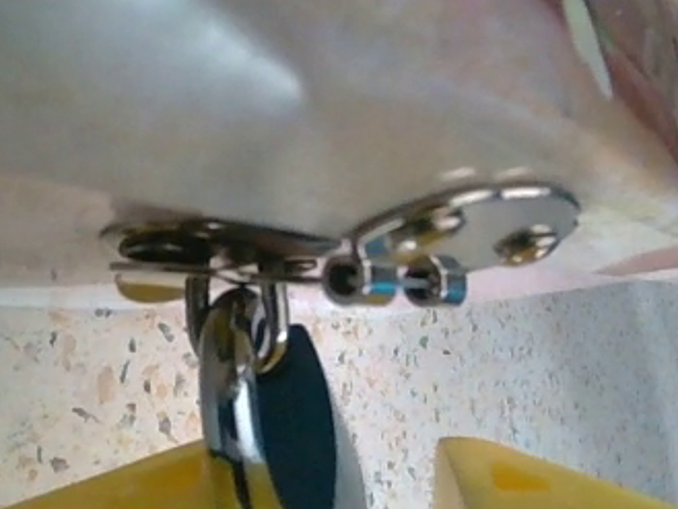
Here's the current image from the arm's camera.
Is the point at (242, 192) located more distant from the camera compared to the point at (567, 388)? Write 1 for yes and 0 for no. 0
What's the camera depth reading for the point at (543, 479) (centimeters)? 8.0 centimetres.
Work out how far the point at (314, 429) is from the camera's viewpoint. Give it in centimeters. I'd say 8.0 centimetres.
Need depth of the point at (242, 439) from the camera. Give it in centimeters. I'd estimate 7.4 centimetres.
Is the camera more than 5 centimetres away from the point at (213, 235)? Write 1 for yes and 0 for no. 1
What's the distance from my viewpoint to the point at (9, 489) (centimeters)? 10.6 centimetres, roughly.
